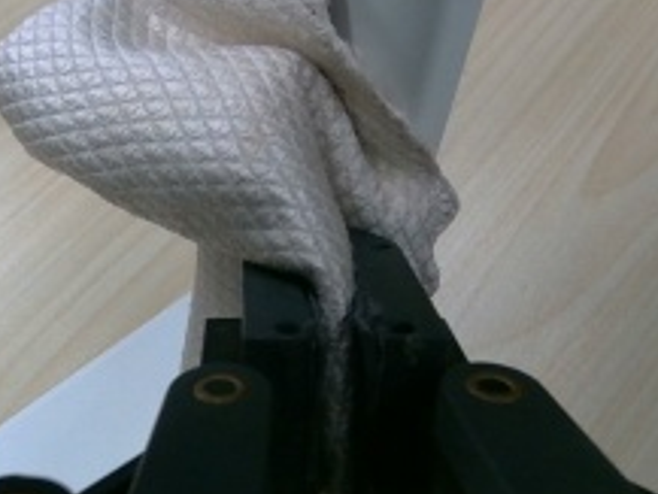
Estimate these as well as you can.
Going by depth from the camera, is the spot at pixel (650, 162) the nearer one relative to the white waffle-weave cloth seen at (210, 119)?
No.

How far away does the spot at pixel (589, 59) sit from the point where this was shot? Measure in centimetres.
26.3 cm.

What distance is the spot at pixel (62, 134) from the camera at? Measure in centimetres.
8.1 cm.

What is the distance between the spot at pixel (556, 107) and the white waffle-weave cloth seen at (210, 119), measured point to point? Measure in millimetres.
203 mm.

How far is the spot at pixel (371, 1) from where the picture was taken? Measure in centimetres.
9.0 cm.

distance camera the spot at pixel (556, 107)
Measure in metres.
0.252 m.

